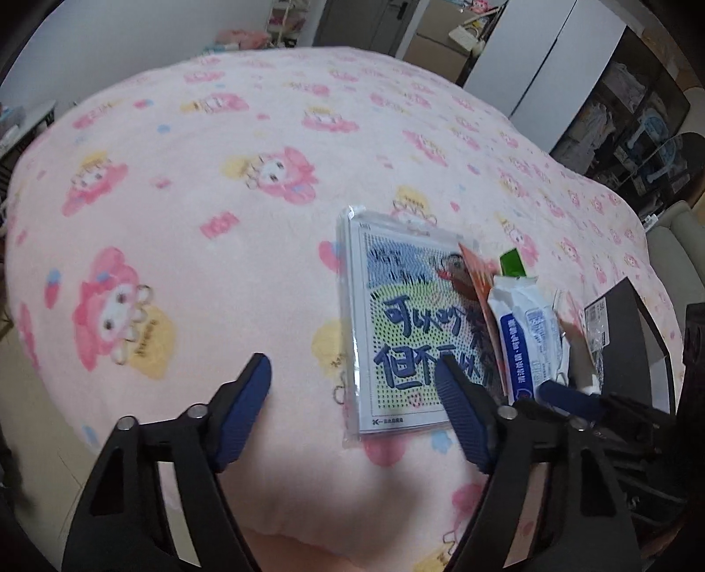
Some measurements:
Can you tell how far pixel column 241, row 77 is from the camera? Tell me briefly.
Roughly 36.5 centimeters.
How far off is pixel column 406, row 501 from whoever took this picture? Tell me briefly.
Maybe 13.0 centimeters.
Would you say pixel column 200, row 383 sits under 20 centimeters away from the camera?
yes
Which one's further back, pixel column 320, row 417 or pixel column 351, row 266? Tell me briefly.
Pixel column 351, row 266, by depth.
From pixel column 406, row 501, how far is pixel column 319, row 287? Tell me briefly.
About 16.1 centimeters, straight-line.
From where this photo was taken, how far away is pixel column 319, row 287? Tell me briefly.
Roughly 19.0 centimeters.
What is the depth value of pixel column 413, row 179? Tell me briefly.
Around 31.4 centimeters.
